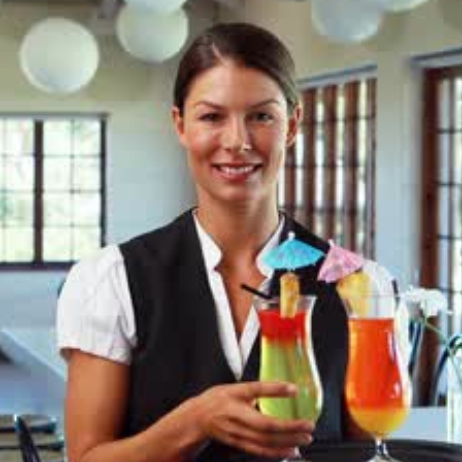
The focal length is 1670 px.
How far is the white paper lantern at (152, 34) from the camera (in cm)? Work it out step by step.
Endpoints: (115, 32), (189, 32)
Real size ≈ 35.9 cm
Size in pixels = 189 - 115 = 74 px
Distance from the camera = focal length * real size / size in pixels = 1670 * 35.9 / 74 = 810.2 cm
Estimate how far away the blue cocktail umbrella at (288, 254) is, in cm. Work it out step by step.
Endpoints: (261, 255), (324, 255)
Real size ≈ 6.5 cm
Size in pixels = 324 - 261 = 63 px
Distance from the camera = focal length * real size / size in pixels = 1670 * 6.5 / 63 = 172.3 cm
